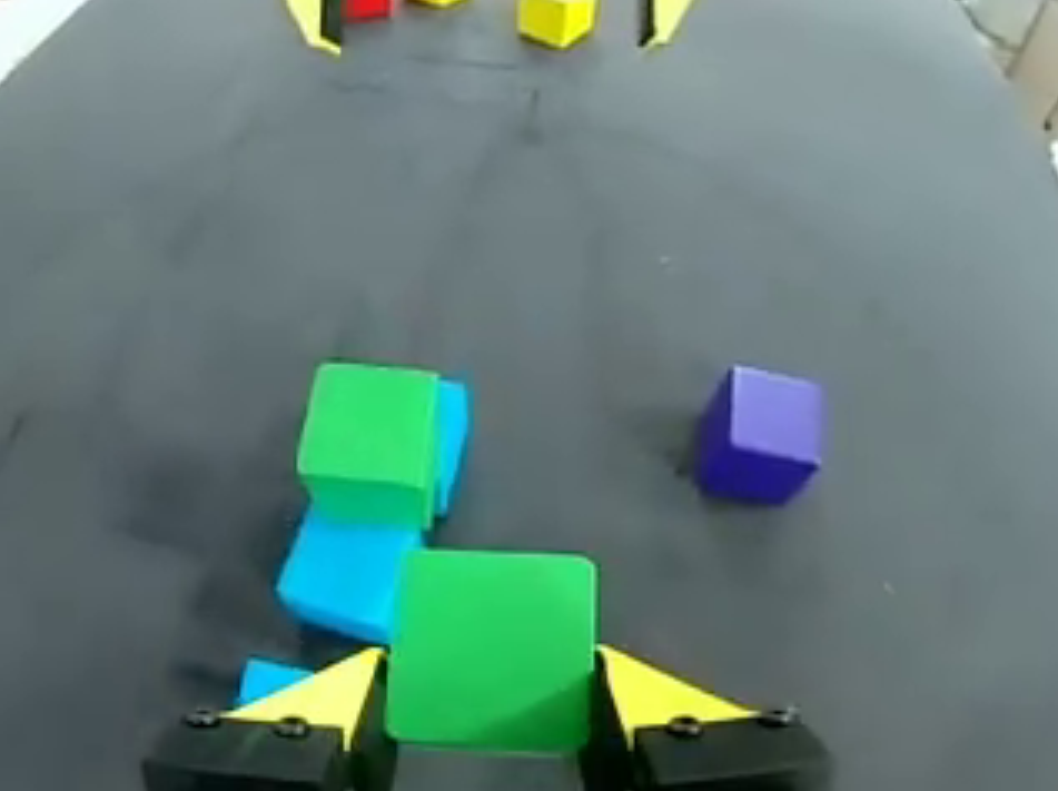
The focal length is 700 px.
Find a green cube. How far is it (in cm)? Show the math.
Location: (495, 629)
Endpoints: (392, 648), (592, 656)
Span in pixels = √((592 − 392)² + (656 − 648)²) = 200 px
True span ≈ 3.1 cm
Distance = focal length × true span ÷ span in pixels = 700 × 3.1 ÷ 200 = 10.8 cm
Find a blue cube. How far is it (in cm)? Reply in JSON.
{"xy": [338, 585], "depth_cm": 17.3}
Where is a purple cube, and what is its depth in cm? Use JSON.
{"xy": [762, 428], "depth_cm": 20.0}
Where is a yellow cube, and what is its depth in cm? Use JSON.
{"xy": [562, 1], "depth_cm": 32.8}
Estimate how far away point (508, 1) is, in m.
0.380
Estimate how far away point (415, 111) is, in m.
0.318
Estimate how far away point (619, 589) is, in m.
0.205
